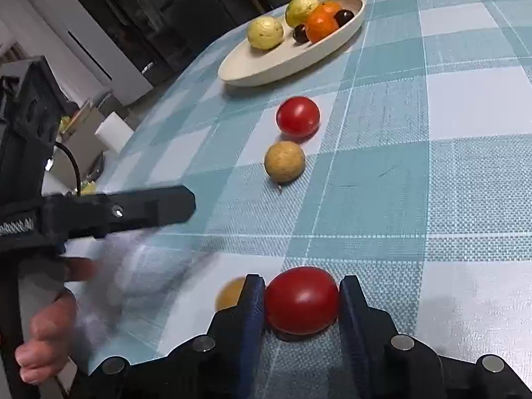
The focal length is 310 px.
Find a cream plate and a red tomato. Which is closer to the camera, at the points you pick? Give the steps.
Cream plate: at (246, 66), depth ≈ 37.0 cm
Red tomato: at (301, 299), depth ≈ 11.8 cm
Compare the depths: 11.8 < 37.0
Closer: red tomato
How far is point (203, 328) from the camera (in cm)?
16.2
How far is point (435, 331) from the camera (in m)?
0.107
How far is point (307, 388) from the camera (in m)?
0.117
